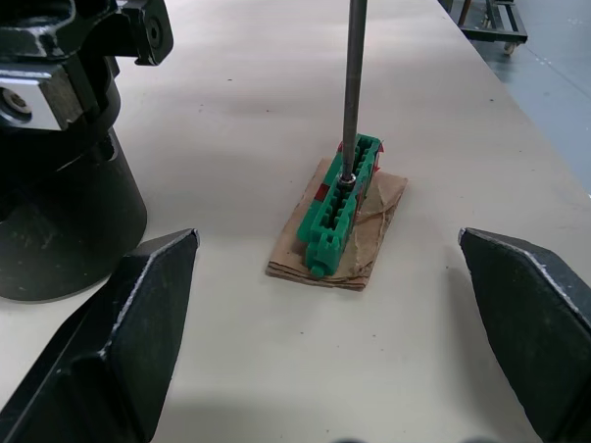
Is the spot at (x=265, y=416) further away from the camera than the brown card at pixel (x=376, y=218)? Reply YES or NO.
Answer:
NO
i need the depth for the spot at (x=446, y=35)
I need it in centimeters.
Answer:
It's roughly 21.8 cm from the lens.
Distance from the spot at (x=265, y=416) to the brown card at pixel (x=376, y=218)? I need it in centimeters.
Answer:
My estimate is 6.3 cm.
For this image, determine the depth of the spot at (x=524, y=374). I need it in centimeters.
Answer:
It's about 7.2 cm away.
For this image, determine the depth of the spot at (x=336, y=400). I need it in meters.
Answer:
Estimated at 0.082 m.
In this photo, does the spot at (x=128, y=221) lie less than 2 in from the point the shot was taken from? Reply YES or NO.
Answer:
NO
